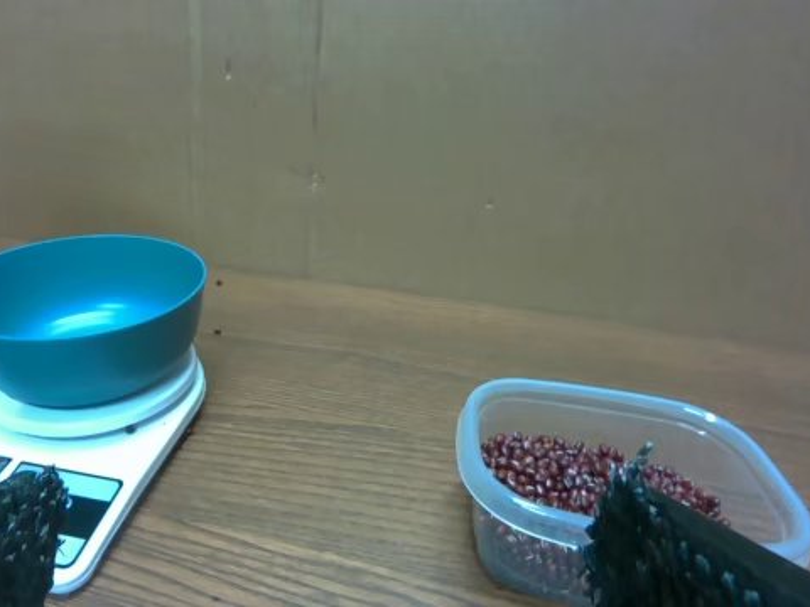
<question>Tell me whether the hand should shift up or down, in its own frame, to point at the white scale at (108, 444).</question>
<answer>down</answer>
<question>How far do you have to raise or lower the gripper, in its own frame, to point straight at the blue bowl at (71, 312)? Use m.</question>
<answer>down: 0.119</answer>
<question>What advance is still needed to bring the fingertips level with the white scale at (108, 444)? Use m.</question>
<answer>0.198</answer>
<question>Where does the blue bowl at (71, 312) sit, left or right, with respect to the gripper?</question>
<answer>left</answer>
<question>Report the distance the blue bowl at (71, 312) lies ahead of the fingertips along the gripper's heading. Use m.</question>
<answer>0.320</answer>
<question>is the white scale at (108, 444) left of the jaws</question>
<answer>yes</answer>
